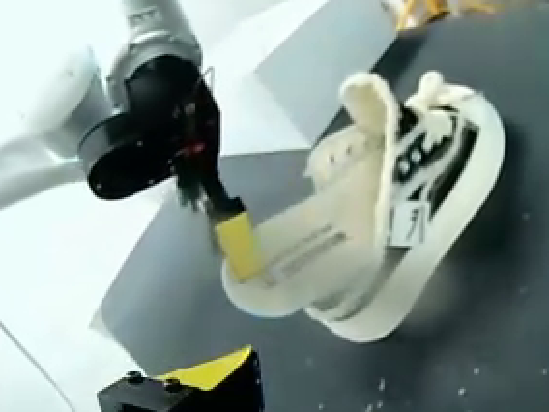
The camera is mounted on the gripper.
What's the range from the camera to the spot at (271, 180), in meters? I'd say 0.583 meters.
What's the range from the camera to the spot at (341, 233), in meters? I'd say 0.286 meters.
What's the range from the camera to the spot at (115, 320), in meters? I'd say 0.669 meters.
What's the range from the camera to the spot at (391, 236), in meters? I'd say 0.282 meters.
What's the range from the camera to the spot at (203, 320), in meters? I'd say 0.479 meters.
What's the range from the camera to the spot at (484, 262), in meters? I'd say 0.278 meters.
